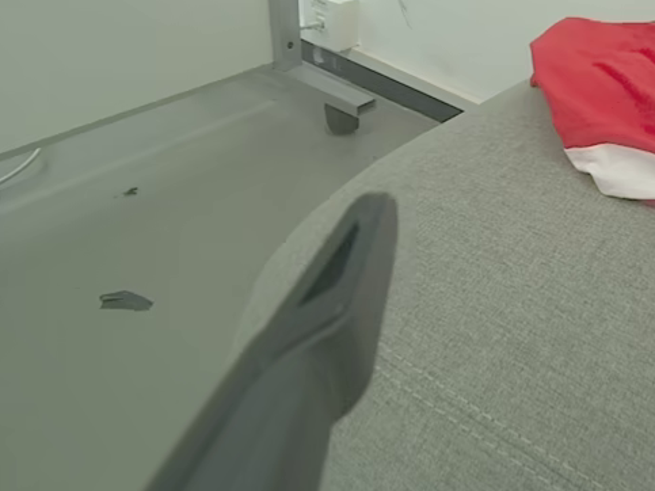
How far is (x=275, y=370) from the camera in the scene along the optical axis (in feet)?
0.253

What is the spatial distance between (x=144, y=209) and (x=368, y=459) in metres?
0.690

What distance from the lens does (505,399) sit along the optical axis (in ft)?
0.847

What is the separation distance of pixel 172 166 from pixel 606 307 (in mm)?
791

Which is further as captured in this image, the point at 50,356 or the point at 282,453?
the point at 50,356

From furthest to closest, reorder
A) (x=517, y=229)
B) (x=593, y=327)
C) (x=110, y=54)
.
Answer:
(x=110, y=54)
(x=517, y=229)
(x=593, y=327)

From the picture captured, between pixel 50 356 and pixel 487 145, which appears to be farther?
pixel 50 356

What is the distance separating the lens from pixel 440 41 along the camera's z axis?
3.260 ft

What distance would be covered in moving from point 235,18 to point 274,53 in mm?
90

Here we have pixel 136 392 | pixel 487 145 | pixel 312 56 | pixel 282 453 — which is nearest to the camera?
pixel 282 453

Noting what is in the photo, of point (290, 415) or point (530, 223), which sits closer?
point (290, 415)

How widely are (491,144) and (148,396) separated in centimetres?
42.3

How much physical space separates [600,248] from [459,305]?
7.5 cm

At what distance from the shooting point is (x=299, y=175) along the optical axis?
0.948m

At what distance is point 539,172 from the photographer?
34.5 centimetres

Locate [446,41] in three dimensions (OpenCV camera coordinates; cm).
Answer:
(18.1, -31.7, 98.5)

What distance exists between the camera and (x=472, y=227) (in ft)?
1.052

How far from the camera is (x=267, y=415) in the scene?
0.074m

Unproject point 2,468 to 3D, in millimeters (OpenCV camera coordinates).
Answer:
(-252, 177, 612)

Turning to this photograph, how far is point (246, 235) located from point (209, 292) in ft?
0.334

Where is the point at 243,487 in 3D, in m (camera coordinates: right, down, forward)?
(-0.007, 0.023, 0.069)

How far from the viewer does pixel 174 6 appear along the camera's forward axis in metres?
0.912

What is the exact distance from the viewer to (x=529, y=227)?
313 mm
